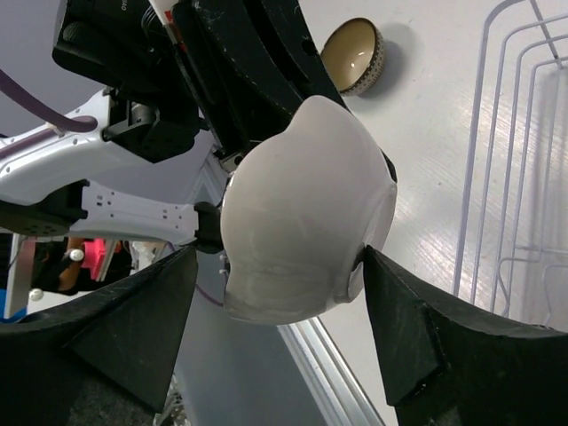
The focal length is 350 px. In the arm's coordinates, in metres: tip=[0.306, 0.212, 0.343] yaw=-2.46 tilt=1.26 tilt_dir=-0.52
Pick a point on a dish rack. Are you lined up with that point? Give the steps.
Dish rack: at (511, 259)
Spot straight below the gripper: (524, 275)
Error right in the image ≈ -0.006 m
Error up in the image ≈ 0.015 m
Image right, in the arm's axes = (cos(yaw), sin(yaw)) = (cos(-2.46), sin(-2.46)) = (-0.777, -0.630)
Image up, in the arm's axes = (-sin(yaw), cos(yaw)) = (0.630, -0.777)
Move = error right × image right + error up × image up = -0.006 × (-0.777, -0.630) + 0.015 × (0.630, -0.777) = (0.014, -0.008) m
New position = tip + move = (0.306, 0.212) + (0.014, -0.008) = (0.320, 0.204) m
Length of the move = √(0.014² + (-0.008)²) = 0.016 m
Lined up (within 0.02 m)? 0.016 < 0.02, so yes
